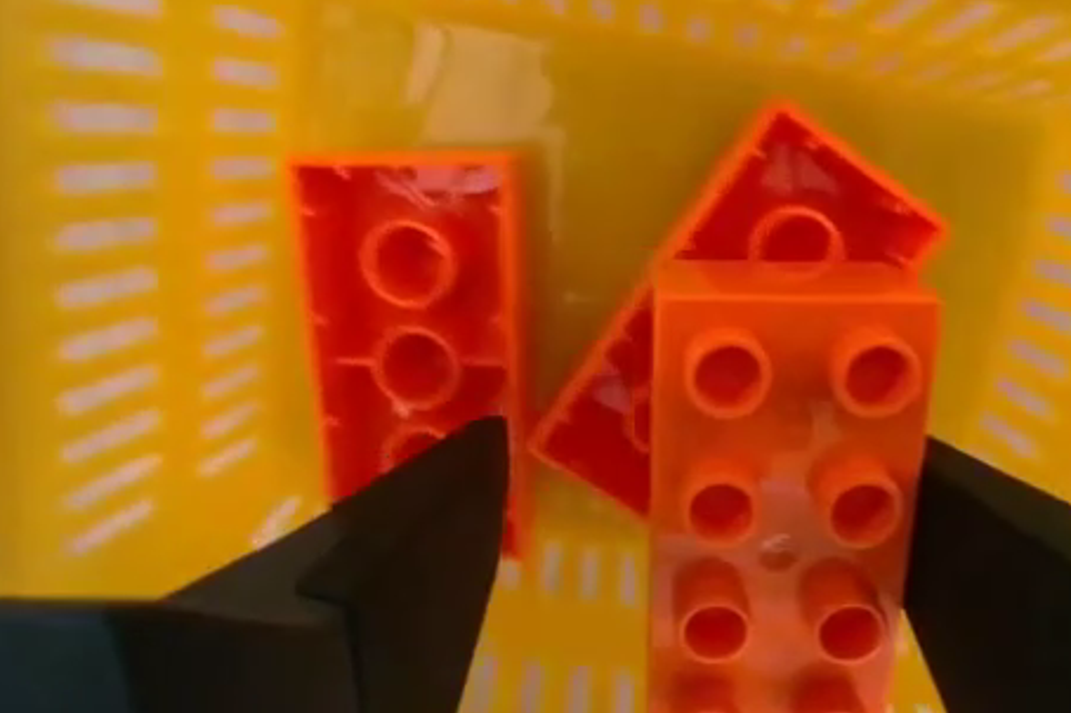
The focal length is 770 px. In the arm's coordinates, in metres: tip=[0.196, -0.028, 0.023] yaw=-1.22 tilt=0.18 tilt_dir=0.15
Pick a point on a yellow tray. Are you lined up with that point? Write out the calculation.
Yellow tray: at (3, 246)
Going straight down, the gripper lands at: (693, 456)
Gap right in the image ≈ -0.078 m
Gap up in the image ≈ 0.032 m
Image right, in the arm's axes = (cos(yaw), sin(yaw)) = (cos(-1.22), sin(-1.22)) = (0.344, -0.939)
Image up, in the arm's axes = (-sin(yaw), cos(yaw)) = (0.939, 0.344)
Move = gap right * image right + gap up * image up = -0.078 * (0.344, -0.939) + 0.032 * (0.939, 0.344) = (0.003, 0.084) m
Target = tip + move = (0.196, -0.028) + (0.003, 0.084) = (0.199, 0.056) m
Distance to move = sqrt(0.003^2 + 0.084^2) = 0.084 m
Lined up (within 0.02 m)? 0.084 >= 0.02, so no
